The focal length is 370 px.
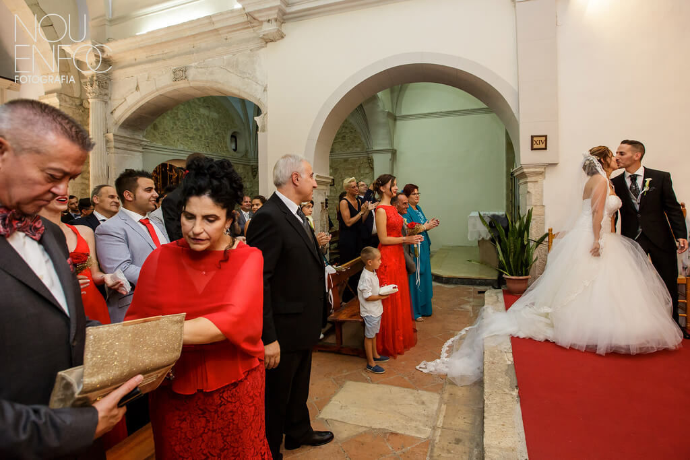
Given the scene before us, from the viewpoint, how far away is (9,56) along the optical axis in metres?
7.31

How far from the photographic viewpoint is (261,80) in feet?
20.0

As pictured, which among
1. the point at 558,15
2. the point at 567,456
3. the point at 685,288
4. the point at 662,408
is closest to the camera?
the point at 567,456

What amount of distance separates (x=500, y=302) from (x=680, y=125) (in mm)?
3041

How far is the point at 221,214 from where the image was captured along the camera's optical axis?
54.3 inches

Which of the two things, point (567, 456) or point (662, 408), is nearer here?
point (567, 456)

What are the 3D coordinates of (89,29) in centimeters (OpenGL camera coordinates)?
(-501, 392, -715)

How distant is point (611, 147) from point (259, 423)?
519 centimetres

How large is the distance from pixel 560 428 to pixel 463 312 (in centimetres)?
305

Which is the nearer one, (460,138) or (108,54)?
(108,54)

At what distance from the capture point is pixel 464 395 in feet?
9.69

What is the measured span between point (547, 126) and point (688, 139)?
1557 millimetres

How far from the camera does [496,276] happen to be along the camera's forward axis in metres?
6.72

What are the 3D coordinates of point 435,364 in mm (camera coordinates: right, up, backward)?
(847, -1253, -3414)

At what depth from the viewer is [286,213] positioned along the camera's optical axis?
204cm

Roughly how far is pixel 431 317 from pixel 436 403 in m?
2.20

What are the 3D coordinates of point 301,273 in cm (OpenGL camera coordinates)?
(-24, -24, -203)

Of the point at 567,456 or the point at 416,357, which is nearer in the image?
the point at 567,456

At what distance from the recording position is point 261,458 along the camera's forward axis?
149 centimetres

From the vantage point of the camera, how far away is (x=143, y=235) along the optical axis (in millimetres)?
2449

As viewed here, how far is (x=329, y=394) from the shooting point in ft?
9.87

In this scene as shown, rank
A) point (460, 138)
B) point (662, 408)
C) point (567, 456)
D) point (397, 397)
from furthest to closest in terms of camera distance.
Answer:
point (460, 138)
point (397, 397)
point (662, 408)
point (567, 456)

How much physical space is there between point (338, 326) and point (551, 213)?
131 inches
